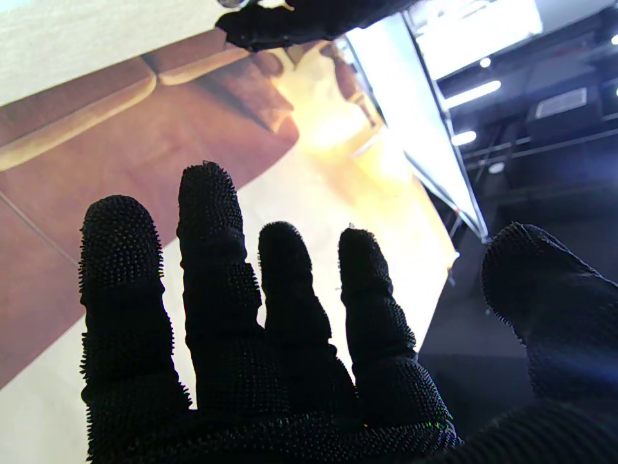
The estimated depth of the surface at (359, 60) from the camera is 1.28 m.
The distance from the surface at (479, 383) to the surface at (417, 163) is 1.53 m.
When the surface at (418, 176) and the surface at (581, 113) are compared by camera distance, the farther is the surface at (581, 113).
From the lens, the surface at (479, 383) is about 2.14 m away.
